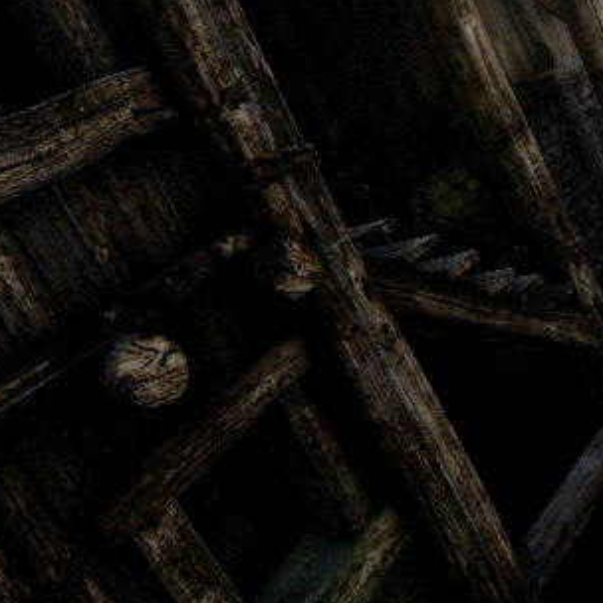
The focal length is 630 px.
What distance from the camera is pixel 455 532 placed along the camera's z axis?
396 centimetres

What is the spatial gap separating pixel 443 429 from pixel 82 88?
2.77 meters

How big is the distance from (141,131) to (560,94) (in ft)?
26.1

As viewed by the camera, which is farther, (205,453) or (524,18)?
(524,18)

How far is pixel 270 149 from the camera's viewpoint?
139 inches

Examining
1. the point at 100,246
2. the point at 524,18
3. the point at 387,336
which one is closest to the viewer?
the point at 100,246

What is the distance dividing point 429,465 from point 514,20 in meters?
7.63

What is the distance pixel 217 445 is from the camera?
3341 mm

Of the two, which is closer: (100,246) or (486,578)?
(100,246)

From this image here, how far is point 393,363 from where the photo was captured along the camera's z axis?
3.81 m

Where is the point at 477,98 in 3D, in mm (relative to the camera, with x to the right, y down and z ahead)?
(1408, -1625, 4848)

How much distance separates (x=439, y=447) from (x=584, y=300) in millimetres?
2198

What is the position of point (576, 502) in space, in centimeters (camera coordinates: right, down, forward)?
(214, 157, 469)

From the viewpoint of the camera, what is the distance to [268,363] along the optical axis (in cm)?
357

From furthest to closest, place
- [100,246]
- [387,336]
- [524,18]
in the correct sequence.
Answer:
1. [524,18]
2. [387,336]
3. [100,246]

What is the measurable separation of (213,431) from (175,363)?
1.88 ft

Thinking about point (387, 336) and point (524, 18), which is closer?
point (387, 336)

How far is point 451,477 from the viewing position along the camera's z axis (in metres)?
3.94

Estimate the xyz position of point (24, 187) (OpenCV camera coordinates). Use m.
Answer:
(-1.18, -0.51, 3.04)

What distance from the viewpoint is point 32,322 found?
3053 millimetres

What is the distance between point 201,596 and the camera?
320cm

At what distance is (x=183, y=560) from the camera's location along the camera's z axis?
3187 millimetres

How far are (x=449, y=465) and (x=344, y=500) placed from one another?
28.2 inches
